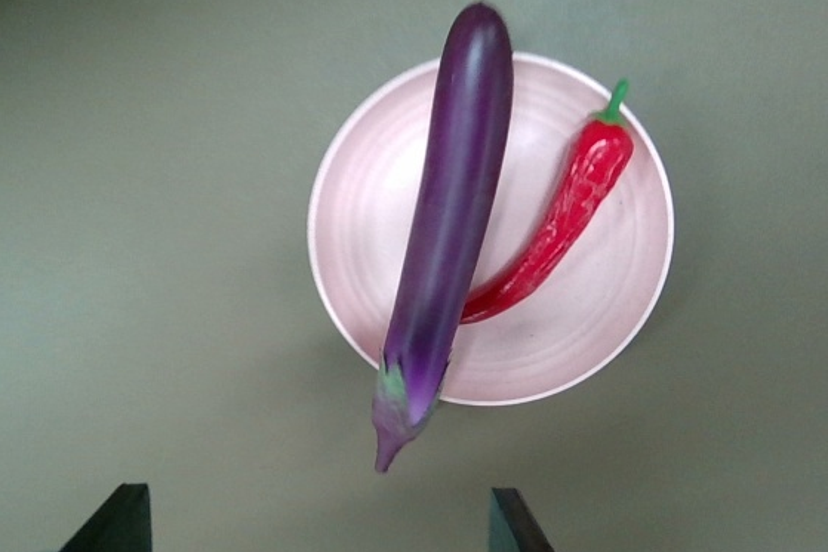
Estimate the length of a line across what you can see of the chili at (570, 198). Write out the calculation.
True size ≈ 12.5 cm
Endpoints: (491, 317), (621, 123)
Size in pixels = sqrt((621 - 491)^2 + (317 - 123)^2) = 234 px
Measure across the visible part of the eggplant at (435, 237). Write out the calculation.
True size ≈ 3.6 cm
Endpoints: (408, 232), (480, 247)
Size in pixels = sqrt((480 - 408)^2 + (247 - 232)^2) = 74 px
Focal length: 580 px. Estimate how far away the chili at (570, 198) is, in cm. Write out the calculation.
Depth = focal length * true size / size in pixels = 580 * 12.5 / 234 = 31.0 cm
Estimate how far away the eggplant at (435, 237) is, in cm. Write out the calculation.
Depth = focal length * true size / size in pixels = 580 * 3.6 / 74 = 28.2 cm
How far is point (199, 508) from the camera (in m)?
0.427
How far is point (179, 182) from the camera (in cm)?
37.0
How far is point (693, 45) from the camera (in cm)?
29.7
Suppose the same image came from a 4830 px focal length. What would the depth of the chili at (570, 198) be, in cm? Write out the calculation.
Depth = focal length * true size / size in pixels = 4830 * 12.5 / 234 = 258.0 cm
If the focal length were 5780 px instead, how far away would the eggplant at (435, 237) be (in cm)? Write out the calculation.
Depth = focal length * true size / size in pixels = 5780 * 3.6 / 74 = 281.2 cm
